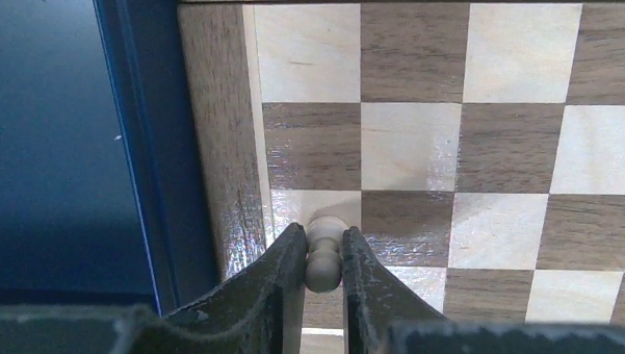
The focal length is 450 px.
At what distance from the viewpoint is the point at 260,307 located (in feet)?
0.266

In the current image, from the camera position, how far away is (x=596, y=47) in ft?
0.398

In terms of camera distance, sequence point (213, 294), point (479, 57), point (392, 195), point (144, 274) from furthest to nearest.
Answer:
point (144, 274), point (392, 195), point (479, 57), point (213, 294)

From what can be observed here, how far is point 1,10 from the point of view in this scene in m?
0.166

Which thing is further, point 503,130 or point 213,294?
point 503,130

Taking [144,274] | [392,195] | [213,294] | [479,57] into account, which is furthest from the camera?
[144,274]

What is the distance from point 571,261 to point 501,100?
6.5 centimetres

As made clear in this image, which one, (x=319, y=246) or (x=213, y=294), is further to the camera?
(x=319, y=246)

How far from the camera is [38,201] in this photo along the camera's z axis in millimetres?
197

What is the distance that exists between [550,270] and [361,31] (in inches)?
4.11

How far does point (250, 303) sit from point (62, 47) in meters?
0.135

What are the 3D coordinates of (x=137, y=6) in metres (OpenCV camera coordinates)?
(-0.043, -0.042, 0.114)

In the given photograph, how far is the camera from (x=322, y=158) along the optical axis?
14.6 centimetres

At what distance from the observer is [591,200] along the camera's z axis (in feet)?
0.457

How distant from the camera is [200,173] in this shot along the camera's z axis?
154mm

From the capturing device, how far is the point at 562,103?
129 mm

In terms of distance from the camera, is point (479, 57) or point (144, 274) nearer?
point (479, 57)

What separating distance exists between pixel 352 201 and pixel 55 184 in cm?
12.6

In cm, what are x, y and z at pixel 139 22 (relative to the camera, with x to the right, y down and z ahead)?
(-4.3, -3.9, 11.5)

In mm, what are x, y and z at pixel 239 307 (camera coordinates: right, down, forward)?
(-13, 23, 81)

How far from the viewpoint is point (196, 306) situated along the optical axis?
82mm

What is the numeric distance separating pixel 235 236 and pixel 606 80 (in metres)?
0.129
